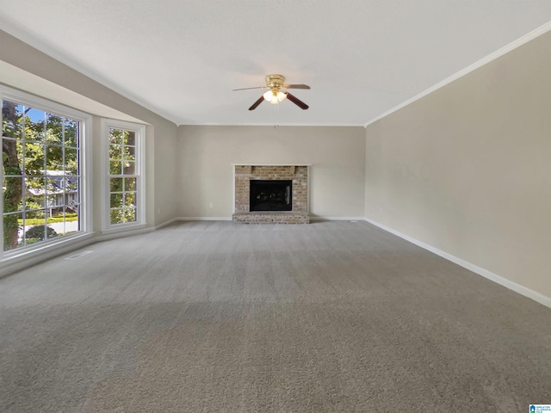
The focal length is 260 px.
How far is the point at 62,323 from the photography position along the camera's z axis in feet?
6.67

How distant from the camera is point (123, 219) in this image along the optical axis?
5109mm

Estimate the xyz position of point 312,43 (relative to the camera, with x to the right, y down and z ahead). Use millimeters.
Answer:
(368, -1643, 2629)

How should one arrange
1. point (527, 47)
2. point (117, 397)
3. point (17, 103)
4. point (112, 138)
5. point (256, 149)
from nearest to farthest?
point (117, 397) < point (527, 47) < point (17, 103) < point (112, 138) < point (256, 149)

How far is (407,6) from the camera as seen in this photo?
2064 mm

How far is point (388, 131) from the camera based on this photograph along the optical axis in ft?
18.0

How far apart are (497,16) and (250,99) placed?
10.6 feet

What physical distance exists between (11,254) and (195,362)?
10.5 ft

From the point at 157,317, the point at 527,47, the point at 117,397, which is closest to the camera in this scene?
the point at 117,397

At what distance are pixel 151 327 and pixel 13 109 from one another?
11.1ft

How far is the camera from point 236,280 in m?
2.93

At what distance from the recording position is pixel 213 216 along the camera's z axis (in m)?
6.80

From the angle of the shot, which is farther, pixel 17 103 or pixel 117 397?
pixel 17 103

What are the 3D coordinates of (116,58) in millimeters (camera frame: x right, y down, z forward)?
(-1827, -1699, 3004)

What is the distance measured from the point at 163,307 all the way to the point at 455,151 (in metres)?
3.97

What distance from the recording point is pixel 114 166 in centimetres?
489

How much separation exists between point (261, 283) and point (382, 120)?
15.7 ft

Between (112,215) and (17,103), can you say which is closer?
(17,103)

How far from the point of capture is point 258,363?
5.30 ft

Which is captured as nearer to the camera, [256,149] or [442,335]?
[442,335]

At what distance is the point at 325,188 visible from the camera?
6867mm

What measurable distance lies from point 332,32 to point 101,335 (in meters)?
3.16

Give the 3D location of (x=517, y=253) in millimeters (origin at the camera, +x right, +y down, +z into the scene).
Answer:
(2478, 480, 2670)
